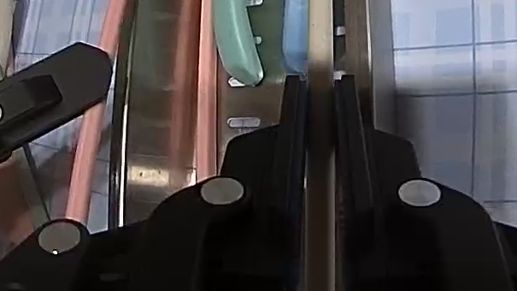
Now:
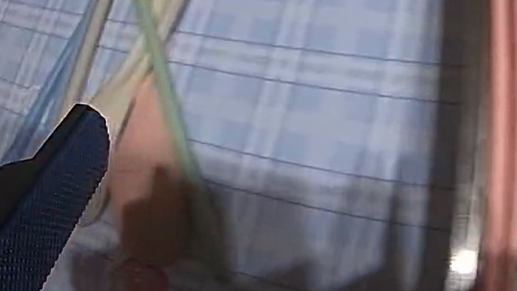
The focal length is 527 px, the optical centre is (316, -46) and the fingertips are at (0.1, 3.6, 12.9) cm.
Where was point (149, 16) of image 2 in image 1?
out of view
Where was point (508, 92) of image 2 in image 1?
[188, 85]
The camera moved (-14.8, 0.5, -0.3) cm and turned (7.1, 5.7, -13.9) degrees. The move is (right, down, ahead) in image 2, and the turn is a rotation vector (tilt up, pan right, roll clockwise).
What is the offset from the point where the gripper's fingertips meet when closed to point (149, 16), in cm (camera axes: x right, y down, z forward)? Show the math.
Match in image 1: out of view, so can't triangulate
Depth ≈ 23.9 cm
Right of the camera ≈ -7.9 cm
Down from the camera ≈ 2.9 cm
From the fingertips = (right, down, depth) - fingertips = (-7.9, 2.9, 23.9) - (0.1, 3.6, 12.9) = (-8.0, -0.7, 11.0) cm
Between the fingers? no
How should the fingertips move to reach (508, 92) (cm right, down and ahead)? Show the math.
Match in image 1: (188, 85)
Lens distortion: noticeable, but triangulation still works here
Corrected for the turn = (188, 85) rotated by (-7.1, -5.7, 13.9) degrees = (87, 118)
Parallax in x = 87 - 508 = -421 px
Pixels from centre = 87 - 316 = -229 px
Depth = (focal length · move right - pixels from centre · move ahead) / parallax = (527 · (-14.8) - (-229) · (-0.3)) / (-421) = (-7799.6 - 68.7) / (-421) = -7868.3 / (-421) = 18.7 cm
Right of the camera ≈ 7.3 cm
Down from the camera ≈ 5.2 cm
From the fingertips = (right, down, depth) - fingertips = (7.3, 5.2, 18.7) - (0.1, 3.6, 12.9) = (7.2, 1.6, 5.8) cm
Between the fingers? no
